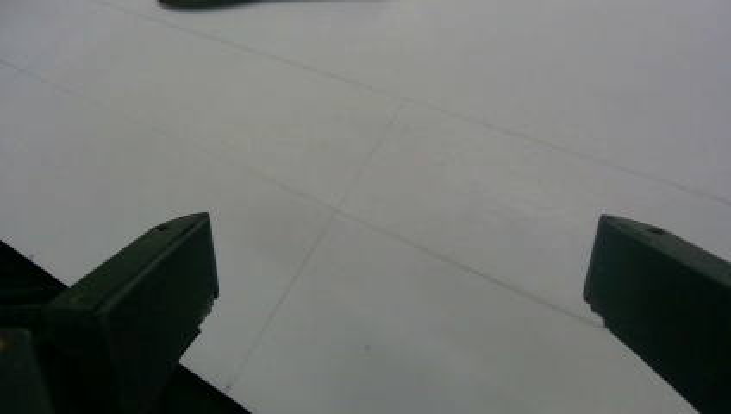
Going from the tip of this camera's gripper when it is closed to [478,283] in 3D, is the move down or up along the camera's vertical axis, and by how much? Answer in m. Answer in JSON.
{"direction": "down", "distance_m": 0.031}

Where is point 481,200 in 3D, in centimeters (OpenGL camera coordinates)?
(6.8, 0.4, -21.5)

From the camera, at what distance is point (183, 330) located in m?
0.077

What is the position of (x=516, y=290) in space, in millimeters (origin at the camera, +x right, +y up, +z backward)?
(78, -42, -190)

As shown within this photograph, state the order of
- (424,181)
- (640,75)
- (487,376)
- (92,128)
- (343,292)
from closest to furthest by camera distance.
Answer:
(487,376)
(343,292)
(424,181)
(640,75)
(92,128)

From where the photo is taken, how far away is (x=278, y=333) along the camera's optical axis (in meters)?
0.193

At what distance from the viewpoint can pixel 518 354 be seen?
0.582ft

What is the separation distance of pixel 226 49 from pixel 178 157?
0.104 m

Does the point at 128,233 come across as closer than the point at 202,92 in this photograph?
Yes

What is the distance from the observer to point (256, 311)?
19.9 cm

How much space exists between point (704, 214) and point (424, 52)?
0.638ft

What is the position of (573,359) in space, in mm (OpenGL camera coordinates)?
(98, -71, -174)

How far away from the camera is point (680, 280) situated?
0.229 feet

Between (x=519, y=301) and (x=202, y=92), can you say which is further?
(x=202, y=92)

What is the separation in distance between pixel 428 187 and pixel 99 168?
22.2 centimetres

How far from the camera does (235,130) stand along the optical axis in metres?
0.257

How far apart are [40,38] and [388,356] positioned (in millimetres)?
396

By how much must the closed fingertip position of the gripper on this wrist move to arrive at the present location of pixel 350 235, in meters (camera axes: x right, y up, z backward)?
(-0.016, -0.007, -0.101)

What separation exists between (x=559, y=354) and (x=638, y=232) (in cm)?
11.8

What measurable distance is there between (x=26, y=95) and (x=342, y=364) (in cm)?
32.4

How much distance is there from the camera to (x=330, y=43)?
0.936 feet

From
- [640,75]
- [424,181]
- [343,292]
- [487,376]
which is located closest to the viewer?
[487,376]

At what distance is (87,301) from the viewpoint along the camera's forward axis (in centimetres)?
5.7

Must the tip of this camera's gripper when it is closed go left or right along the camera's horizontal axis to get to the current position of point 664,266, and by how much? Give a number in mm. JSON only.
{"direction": "right", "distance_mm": 50}

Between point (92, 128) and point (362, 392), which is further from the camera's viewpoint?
point (92, 128)

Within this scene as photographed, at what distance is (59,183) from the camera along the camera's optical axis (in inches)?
9.89

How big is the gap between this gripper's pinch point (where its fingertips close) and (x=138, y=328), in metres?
0.069
